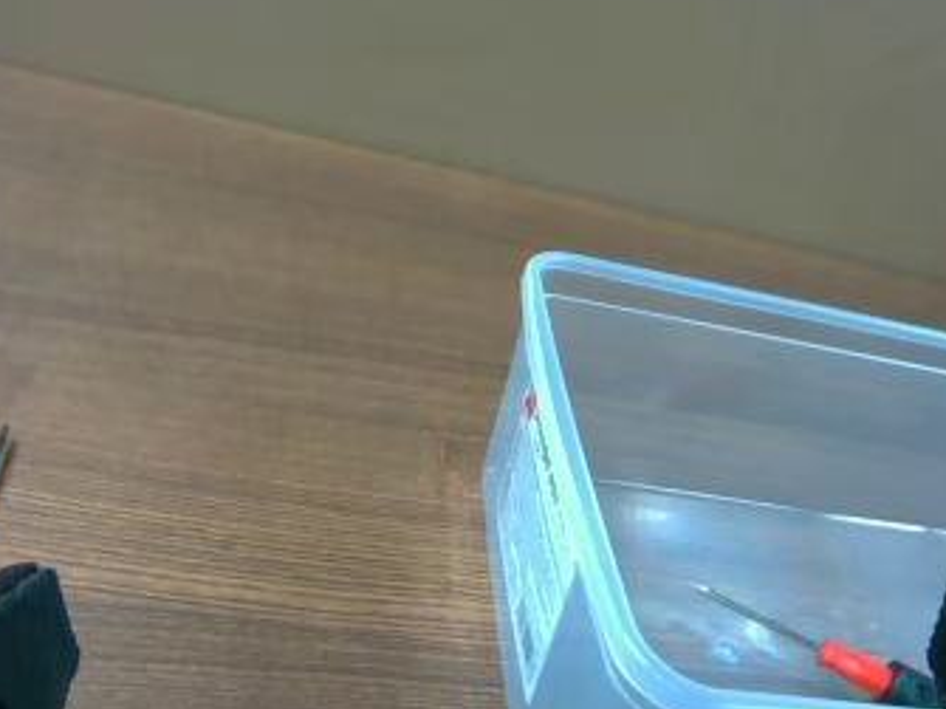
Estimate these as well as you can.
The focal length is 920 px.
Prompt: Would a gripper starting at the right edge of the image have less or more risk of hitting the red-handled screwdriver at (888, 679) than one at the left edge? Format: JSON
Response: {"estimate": "more"}

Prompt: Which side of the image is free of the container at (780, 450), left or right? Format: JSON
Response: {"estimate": "left"}

